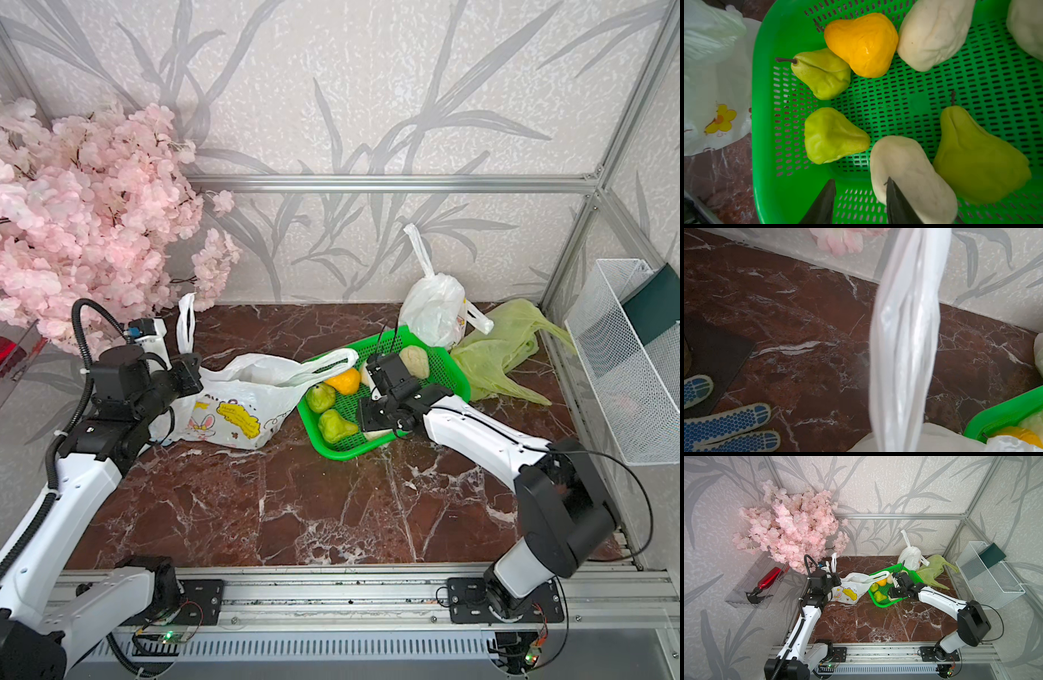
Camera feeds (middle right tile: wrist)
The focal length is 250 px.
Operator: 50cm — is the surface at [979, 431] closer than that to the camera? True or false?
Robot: true
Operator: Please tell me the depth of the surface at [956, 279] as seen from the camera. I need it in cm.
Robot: 55
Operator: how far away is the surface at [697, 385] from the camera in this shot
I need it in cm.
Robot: 33
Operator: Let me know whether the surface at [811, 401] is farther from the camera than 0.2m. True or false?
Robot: true
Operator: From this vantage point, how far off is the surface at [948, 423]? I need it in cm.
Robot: 40
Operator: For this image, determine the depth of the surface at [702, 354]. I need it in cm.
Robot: 37
